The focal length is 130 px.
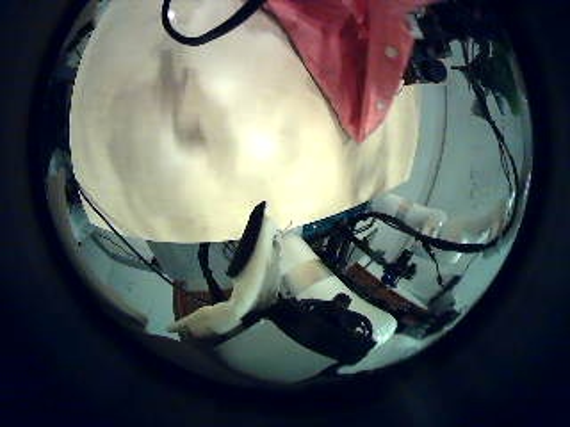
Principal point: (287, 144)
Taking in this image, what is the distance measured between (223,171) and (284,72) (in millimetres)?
163

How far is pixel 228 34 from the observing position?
0.14 m

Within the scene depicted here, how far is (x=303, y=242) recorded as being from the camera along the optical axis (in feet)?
0.77

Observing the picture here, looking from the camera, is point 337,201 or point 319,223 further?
point 319,223

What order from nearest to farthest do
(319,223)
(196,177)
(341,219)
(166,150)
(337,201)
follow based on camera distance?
1. (166,150)
2. (196,177)
3. (337,201)
4. (319,223)
5. (341,219)

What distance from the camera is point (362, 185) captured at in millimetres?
336

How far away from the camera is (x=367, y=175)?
1.112ft

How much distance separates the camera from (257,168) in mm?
190

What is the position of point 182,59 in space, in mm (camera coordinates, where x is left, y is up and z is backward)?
(127, 103, -118)

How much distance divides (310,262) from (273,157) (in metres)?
0.19

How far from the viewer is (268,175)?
0.656 feet

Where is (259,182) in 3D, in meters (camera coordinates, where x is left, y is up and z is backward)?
(0.042, -0.057, -0.195)

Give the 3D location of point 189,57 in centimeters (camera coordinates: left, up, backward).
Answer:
(11.9, 10.5, -12.2)

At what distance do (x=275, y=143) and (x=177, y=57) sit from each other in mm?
176

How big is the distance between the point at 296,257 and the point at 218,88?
286mm

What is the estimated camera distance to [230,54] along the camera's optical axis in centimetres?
14.4

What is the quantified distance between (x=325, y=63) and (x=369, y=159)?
10.70 inches

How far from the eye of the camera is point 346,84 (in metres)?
0.20

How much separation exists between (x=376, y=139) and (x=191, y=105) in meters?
0.41

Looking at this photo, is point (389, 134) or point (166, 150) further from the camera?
point (389, 134)

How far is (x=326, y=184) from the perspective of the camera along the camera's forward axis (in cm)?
26.3

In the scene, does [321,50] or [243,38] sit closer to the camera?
[243,38]

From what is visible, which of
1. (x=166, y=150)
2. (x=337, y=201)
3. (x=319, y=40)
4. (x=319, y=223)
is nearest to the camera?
(x=166, y=150)
